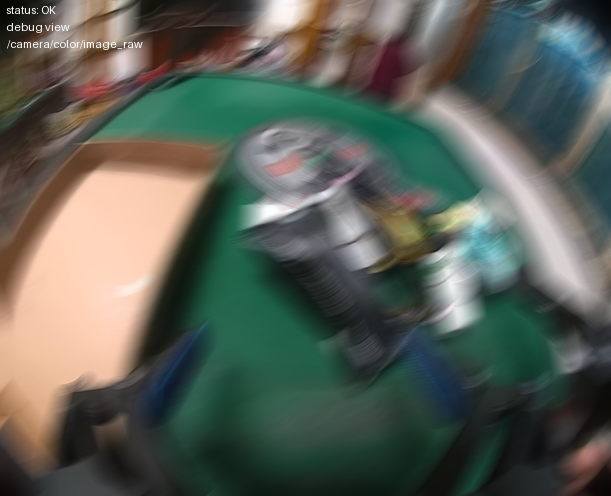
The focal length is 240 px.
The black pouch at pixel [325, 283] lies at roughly 0.144 m from the camera.
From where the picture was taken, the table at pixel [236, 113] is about 0.332 m away.
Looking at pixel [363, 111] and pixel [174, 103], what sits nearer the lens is pixel [174, 103].
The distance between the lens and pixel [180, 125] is 0.283 m.
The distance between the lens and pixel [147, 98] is 0.339 m.
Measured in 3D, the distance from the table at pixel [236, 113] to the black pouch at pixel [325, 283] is 0.331 m.
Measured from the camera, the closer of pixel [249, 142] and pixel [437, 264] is pixel [437, 264].
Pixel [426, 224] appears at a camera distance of 0.219 m.
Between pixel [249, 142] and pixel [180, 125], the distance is 0.121 m.
